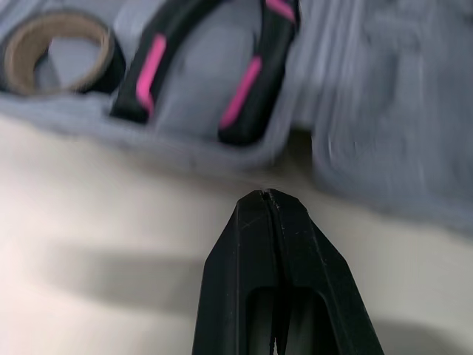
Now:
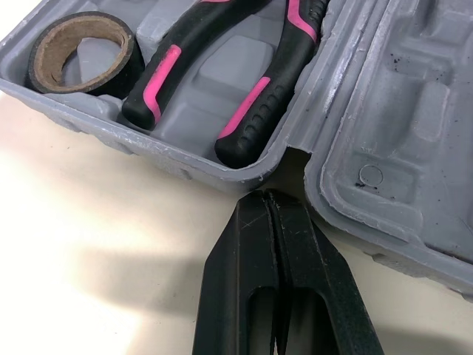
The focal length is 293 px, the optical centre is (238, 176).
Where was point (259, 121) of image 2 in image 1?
moved
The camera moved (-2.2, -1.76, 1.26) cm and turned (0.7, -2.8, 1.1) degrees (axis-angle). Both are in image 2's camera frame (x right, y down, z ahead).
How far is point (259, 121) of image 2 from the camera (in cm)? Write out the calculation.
In image 1: it moved, so can't triangulate
Estimated depth ≈ 8.9 cm
